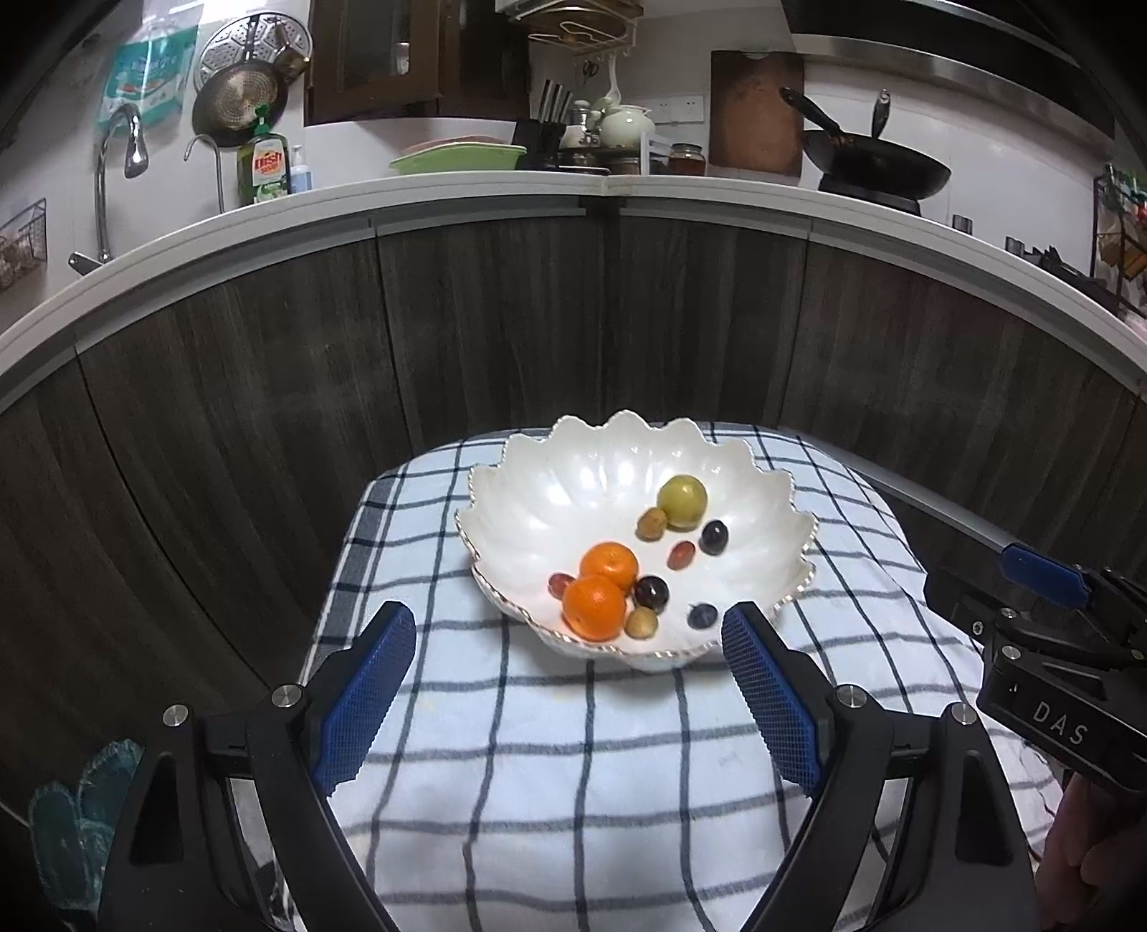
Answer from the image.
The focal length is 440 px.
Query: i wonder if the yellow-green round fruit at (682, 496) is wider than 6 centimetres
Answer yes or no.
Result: No.
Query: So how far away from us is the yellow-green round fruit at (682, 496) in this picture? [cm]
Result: 37.6 centimetres.
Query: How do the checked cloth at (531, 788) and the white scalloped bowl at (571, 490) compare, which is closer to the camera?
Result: The checked cloth.
